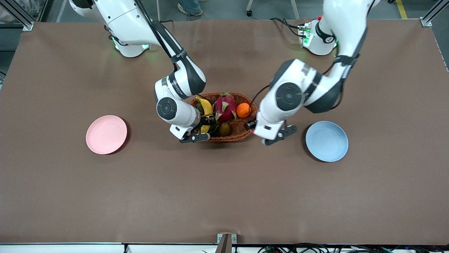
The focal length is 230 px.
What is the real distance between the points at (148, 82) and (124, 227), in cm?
71.6
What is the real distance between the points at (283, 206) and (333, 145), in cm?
37.7
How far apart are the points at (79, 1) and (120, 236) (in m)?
0.880
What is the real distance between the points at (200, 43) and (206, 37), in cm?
5.2
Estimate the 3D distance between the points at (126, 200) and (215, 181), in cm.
40.4
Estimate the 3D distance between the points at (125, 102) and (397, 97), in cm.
141.1
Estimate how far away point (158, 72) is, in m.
1.263
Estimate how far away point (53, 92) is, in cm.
122.5
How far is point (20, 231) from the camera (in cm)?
98.2
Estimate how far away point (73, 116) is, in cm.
117.2
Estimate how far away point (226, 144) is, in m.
1.104
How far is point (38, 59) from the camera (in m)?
1.298
